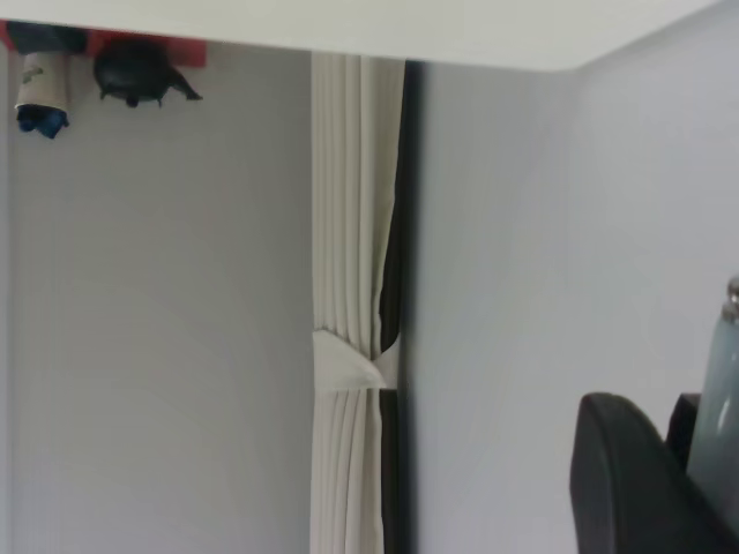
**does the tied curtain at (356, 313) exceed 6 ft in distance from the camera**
no

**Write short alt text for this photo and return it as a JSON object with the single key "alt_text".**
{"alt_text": "A pale curtain gathered with a tieback against plain grey walls, with a dark gripper at the lower right and small objects at the upper left."}

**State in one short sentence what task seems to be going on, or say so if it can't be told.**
No clear task can be told from this view, as the gripper is not visibly handling any of the room's objects.

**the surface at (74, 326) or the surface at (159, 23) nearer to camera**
surface at (159, 23)

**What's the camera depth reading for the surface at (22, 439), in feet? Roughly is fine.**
5

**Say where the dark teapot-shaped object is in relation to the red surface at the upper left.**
The dark teapot-shaped object is next to the red surface, overlapping it in the view.

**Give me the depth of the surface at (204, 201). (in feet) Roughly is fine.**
5

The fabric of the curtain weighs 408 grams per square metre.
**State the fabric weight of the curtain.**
The curtain's fabric weighs 408 grams per square metre.

